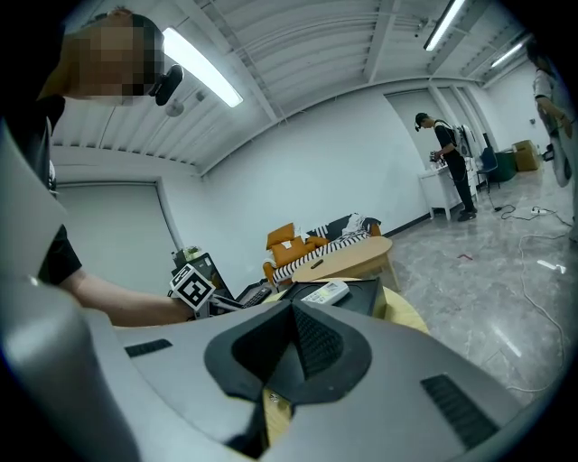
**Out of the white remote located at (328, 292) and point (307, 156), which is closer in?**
The white remote located at (328, 292).

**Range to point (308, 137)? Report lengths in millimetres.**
Looks like 2089 mm.

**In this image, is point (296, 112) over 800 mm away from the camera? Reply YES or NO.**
YES

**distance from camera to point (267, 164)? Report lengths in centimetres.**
Looks like 232.4 cm.

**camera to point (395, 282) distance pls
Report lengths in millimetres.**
It's 1018 mm away.

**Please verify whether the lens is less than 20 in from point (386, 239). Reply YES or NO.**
NO

